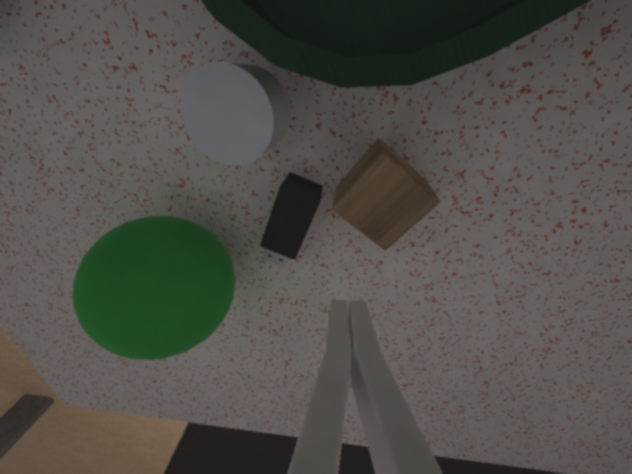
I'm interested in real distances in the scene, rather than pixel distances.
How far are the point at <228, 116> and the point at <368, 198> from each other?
5.8 cm

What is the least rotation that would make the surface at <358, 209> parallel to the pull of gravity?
90°

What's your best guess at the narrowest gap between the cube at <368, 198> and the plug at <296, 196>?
0.6 cm

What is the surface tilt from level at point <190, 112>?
0°

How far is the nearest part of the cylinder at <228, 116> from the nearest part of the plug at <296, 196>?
1.4 cm

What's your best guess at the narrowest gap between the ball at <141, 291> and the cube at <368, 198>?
5.7 cm

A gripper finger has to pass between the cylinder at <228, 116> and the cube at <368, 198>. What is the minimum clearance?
3.3 cm

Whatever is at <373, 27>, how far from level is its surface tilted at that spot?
0°

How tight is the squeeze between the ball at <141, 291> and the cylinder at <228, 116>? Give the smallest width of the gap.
3.6 cm

